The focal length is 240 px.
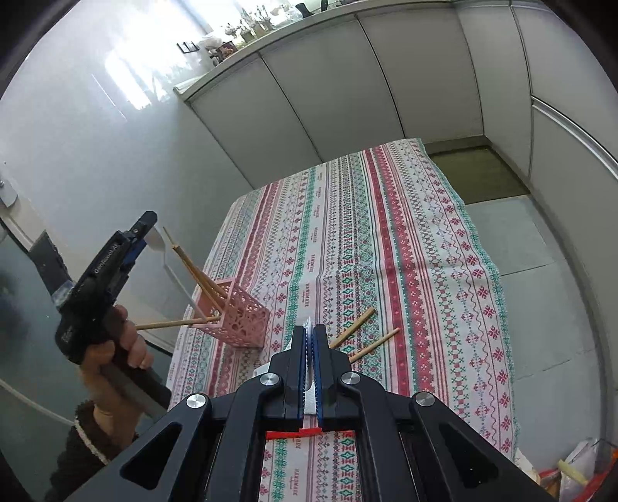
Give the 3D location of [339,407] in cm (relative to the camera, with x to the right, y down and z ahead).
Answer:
(1.0, 4.6, 7.0)

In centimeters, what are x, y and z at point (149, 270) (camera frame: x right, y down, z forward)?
(-49.7, -0.4, 61.4)

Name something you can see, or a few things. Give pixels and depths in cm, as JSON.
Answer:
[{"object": "striped patterned tablecloth", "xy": [386, 231], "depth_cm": 39.3}, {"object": "pink lattice plastic basket", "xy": [235, 315], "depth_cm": 32.4}]

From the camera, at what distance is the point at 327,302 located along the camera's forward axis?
1.192ft

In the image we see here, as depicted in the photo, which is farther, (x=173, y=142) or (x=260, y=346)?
(x=173, y=142)

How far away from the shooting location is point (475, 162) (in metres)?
0.80

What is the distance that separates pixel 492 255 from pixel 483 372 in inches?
21.15

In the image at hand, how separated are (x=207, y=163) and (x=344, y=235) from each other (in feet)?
2.66

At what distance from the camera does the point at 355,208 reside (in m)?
0.47

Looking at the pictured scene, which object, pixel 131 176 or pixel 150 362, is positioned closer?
pixel 150 362

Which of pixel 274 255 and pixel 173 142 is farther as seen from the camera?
pixel 173 142

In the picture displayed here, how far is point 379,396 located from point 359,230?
38.1 centimetres

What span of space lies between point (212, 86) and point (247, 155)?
0.40 metres

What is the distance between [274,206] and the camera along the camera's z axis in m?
0.61

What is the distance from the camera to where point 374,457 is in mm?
45

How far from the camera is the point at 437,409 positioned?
60mm

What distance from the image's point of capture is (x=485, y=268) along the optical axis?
0.870 ft

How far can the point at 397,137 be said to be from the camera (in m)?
0.89
